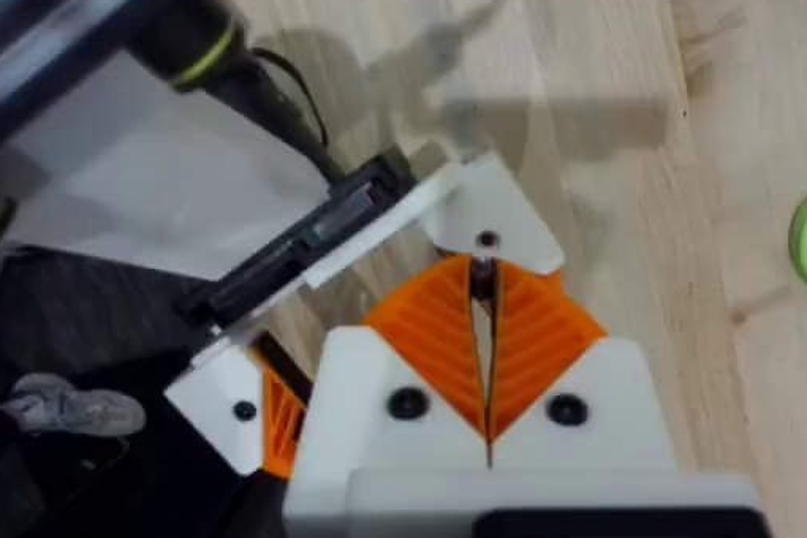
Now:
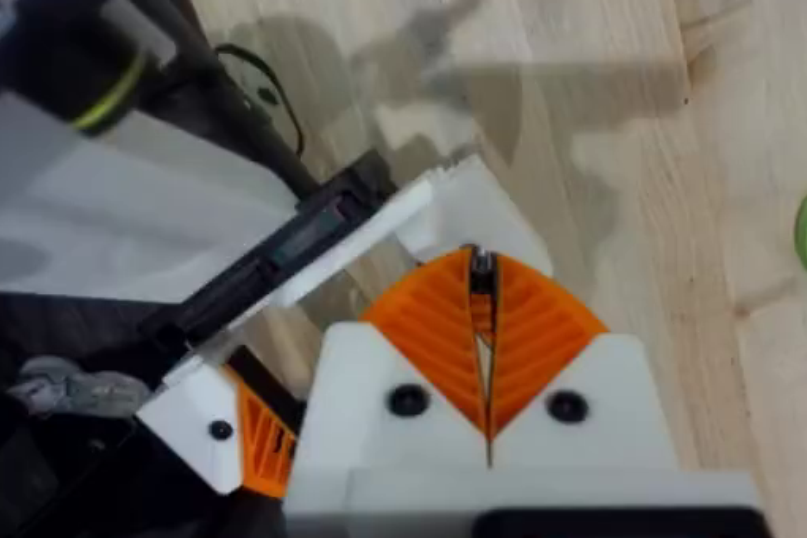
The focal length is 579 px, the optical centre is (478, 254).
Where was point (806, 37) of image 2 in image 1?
[797, 55]
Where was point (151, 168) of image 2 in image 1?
[212, 133]
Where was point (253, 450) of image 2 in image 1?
[274, 432]
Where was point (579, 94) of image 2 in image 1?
[584, 105]
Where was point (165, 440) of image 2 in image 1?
[189, 416]
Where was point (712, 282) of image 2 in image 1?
[710, 288]
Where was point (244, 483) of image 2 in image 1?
[263, 465]
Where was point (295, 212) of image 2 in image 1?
[326, 197]
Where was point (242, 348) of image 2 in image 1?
[266, 333]
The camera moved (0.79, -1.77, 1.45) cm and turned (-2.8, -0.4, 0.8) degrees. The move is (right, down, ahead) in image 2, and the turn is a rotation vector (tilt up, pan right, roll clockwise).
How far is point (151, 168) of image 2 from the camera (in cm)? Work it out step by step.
In image 1: (212, 133)
Lens distortion: small
Without the rotation = (212, 133) rotated by (2.8, 0.4, -0.8) degrees = (212, 107)
Parallax in x = 212 − 151 = 61 px
Pixels from centre = 212 − 478 = -266 px
Depth = (focal length × move right − pixels from centre × move ahead) / parallax = (579 × 0.79 − (-266) × 1.45) / 61 = (457.41 − (-385.7)) / 61 = 843.11 / 61 = 13.8 cm
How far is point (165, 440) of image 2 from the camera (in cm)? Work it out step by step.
In image 1: (189, 416)
Lens distortion: small
Without the rotation = (189, 416) rotated by (2.8, 0.4, -0.8) degrees = (200, 389)
Parallax in y = 389 − 440 = -51 px
Pixels from centre = 389 − 254 = 135 px
Depth = (focal length × move down − pixels from centre × move ahead) / parallax = (579 × (-1.77) − 135 × 1.45) / (-51) = (-1024.83 − 195.75) / (-51) = -1220.58 / (-51) = 23.9 cm
